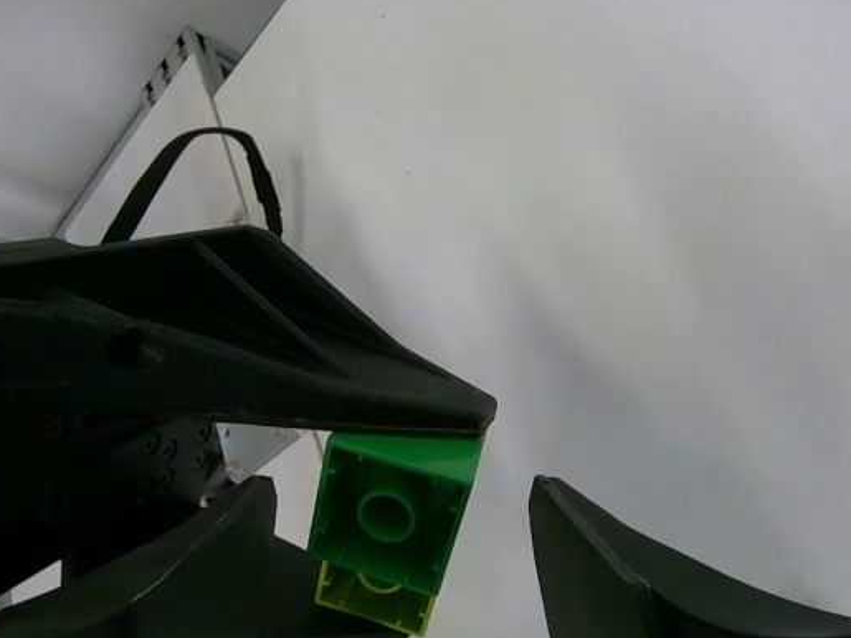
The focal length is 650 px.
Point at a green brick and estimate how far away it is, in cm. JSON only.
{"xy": [392, 496], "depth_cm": 14.1}
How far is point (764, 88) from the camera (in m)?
0.287
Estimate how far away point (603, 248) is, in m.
0.327
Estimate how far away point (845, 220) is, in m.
0.262
